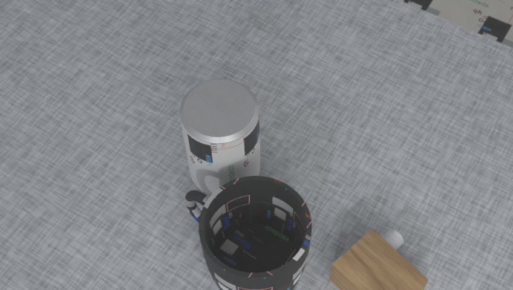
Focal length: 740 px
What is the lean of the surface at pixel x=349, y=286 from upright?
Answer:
1 degree
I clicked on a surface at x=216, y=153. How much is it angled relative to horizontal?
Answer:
90 degrees
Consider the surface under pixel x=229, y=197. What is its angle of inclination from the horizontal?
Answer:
89 degrees
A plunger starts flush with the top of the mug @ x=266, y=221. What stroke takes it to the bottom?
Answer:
8 centimeters
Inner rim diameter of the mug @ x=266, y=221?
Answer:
9 centimeters
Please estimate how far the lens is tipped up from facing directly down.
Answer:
33 degrees
